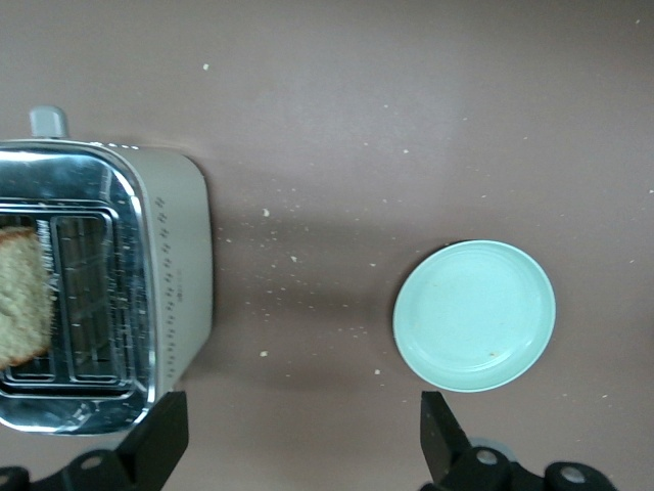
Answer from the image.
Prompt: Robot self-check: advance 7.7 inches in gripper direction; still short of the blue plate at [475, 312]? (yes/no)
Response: Yes

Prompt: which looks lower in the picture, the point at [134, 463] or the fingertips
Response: The point at [134, 463]

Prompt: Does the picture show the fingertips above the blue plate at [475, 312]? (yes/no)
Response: No

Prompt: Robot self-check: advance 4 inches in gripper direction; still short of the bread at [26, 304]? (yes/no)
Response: Yes

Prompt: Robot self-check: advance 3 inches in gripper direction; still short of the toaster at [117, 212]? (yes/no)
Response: Yes

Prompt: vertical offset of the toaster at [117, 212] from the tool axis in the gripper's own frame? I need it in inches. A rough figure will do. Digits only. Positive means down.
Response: -3

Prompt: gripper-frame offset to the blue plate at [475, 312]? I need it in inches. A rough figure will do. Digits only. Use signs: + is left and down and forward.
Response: (-8, 2, 13)

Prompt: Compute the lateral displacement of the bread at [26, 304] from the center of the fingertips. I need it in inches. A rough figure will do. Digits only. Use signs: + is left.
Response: 9

